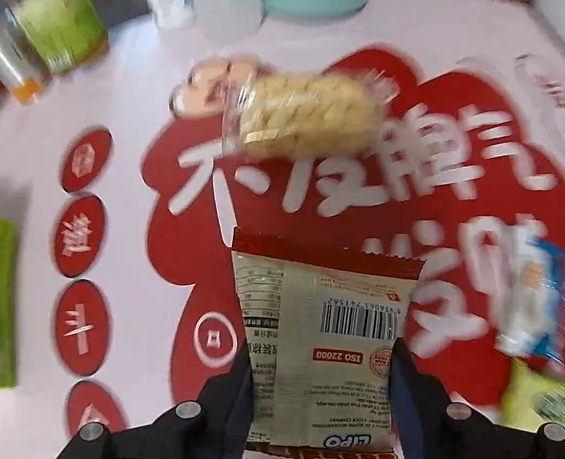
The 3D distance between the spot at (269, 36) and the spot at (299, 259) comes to twenty-five centimetres.
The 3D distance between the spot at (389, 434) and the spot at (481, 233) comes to fifteen centimetres.
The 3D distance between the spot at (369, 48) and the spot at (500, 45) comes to sixteen centimetres.
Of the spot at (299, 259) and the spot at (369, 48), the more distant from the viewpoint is the spot at (369, 48).
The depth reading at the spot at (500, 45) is twenty-seven centimetres.
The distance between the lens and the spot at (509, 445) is five centimetres.
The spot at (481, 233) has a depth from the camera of nineteen centimetres.
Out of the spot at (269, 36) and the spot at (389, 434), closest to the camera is the spot at (389, 434).
